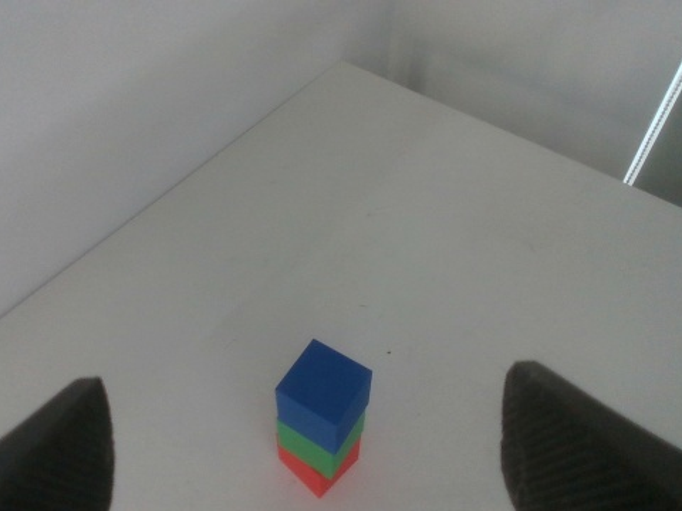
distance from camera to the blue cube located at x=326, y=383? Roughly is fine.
About 45 centimetres
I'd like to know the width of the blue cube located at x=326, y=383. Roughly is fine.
About 6 centimetres
